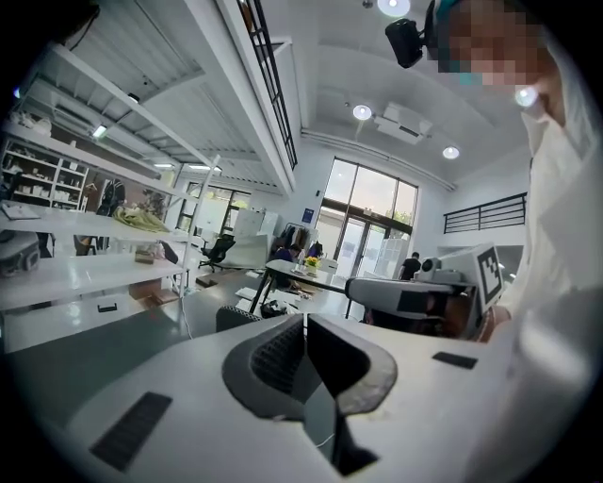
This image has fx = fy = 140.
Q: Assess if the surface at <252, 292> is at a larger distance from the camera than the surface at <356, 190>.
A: no
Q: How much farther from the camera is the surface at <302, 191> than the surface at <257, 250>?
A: 0.73 metres
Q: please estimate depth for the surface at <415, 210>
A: 4.71 metres
